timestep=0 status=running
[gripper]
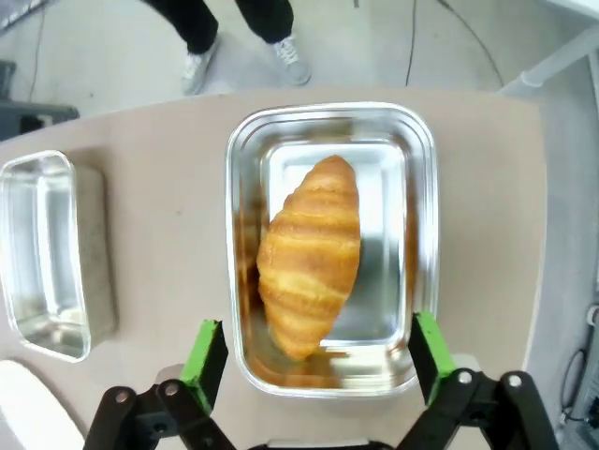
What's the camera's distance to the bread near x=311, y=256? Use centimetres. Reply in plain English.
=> The bread near x=311, y=256 lies at roughly 20.6 centimeters from the camera.
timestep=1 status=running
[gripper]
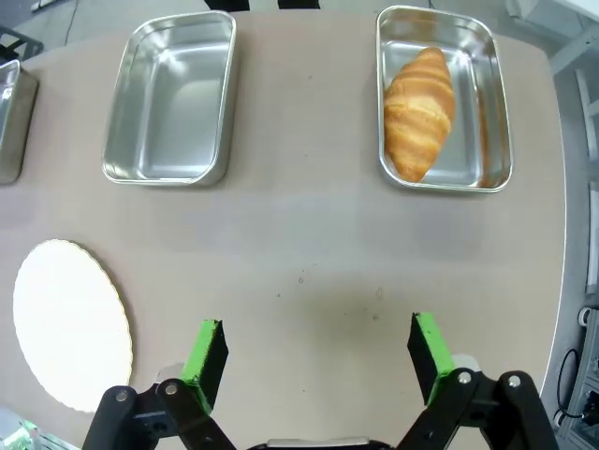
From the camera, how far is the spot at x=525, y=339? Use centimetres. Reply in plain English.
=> The z-distance from the camera to the spot at x=525, y=339 is 30.1 centimeters.
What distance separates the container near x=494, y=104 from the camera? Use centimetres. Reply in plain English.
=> Seen from the camera, the container near x=494, y=104 lies at a depth of 27.7 centimeters.
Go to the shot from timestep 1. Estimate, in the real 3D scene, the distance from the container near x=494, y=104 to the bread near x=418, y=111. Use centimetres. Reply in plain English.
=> In the real scene, the container near x=494, y=104 and the bread near x=418, y=111 are separated by 8.9 centimeters, point to point.
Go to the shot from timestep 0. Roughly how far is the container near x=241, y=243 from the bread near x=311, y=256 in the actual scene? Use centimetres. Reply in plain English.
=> The segment joining the container near x=241, y=243 and the bread near x=311, y=256 has a length of 4.6 centimeters.
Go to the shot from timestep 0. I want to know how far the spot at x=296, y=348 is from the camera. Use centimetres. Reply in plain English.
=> The spot at x=296, y=348 appears at a camera distance of 22.9 centimeters.
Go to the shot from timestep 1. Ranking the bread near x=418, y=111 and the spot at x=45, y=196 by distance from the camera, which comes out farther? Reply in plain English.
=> Measured from the camera, the farther of the bread near x=418, y=111 and the spot at x=45, y=196 is the spot at x=45, y=196.
